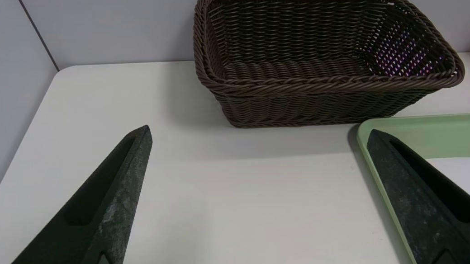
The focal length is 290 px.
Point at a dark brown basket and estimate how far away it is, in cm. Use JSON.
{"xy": [320, 57], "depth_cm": 47.0}
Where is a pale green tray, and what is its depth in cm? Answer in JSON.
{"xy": [468, 134], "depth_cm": 38.2}
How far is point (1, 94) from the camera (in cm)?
34.7
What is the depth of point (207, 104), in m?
0.419
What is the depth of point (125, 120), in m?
0.397
